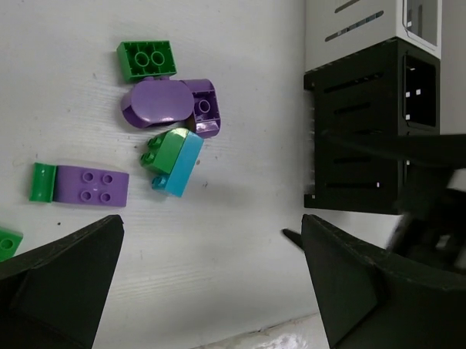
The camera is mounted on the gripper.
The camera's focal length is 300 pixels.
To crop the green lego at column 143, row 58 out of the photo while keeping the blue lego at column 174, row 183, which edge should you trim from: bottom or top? top
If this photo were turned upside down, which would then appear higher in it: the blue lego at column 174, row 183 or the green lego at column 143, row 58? the blue lego
